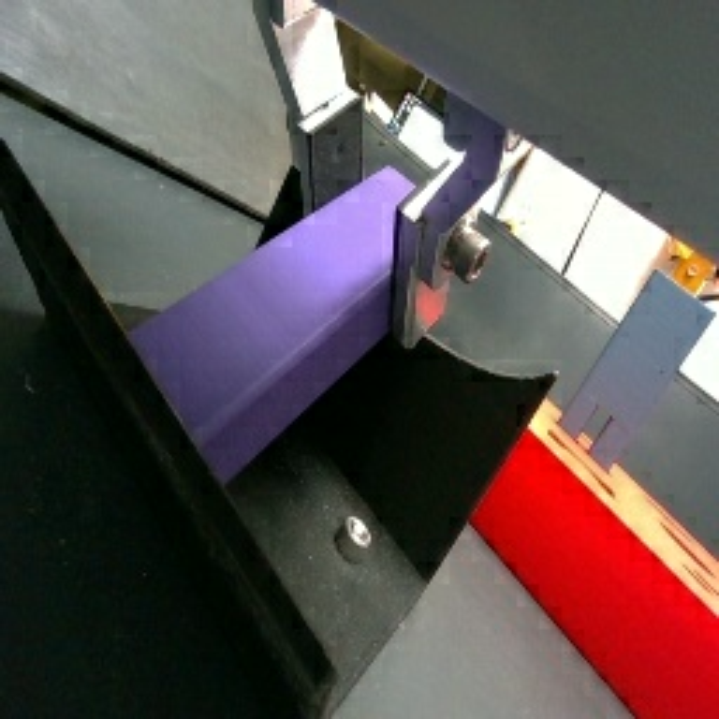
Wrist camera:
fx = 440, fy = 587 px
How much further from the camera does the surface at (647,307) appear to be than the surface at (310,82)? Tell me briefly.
16.0cm farther.
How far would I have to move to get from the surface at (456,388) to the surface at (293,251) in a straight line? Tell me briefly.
Roughly 6.3cm in a straight line.
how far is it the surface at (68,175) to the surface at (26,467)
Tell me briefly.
Roughly 16.9cm in a straight line.
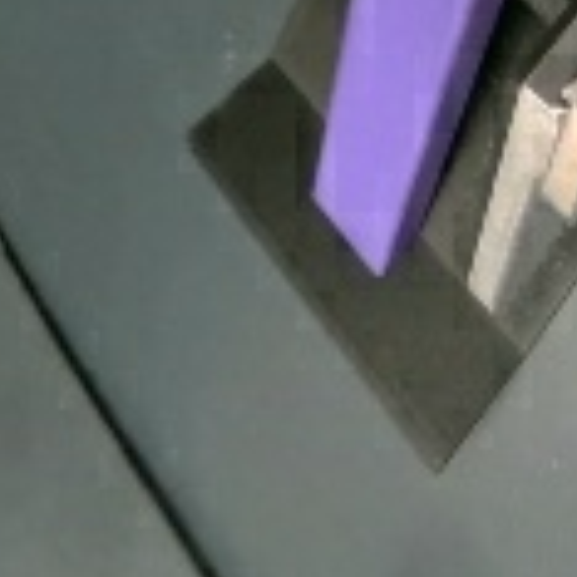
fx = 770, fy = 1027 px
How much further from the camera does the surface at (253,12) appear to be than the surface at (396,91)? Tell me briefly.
8.8cm farther.
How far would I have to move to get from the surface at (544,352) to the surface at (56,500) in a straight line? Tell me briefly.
Roughly 21.1cm in a straight line.
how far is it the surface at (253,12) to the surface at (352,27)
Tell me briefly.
Roughly 9.5cm in a straight line.
